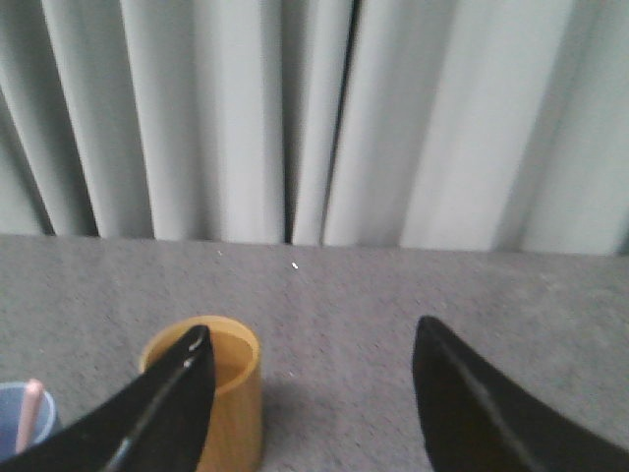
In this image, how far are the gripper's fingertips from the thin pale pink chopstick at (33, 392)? 0.258 meters.
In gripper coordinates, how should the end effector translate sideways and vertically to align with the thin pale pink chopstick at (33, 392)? Left by 0.172 meters; down by 0.128 meters.
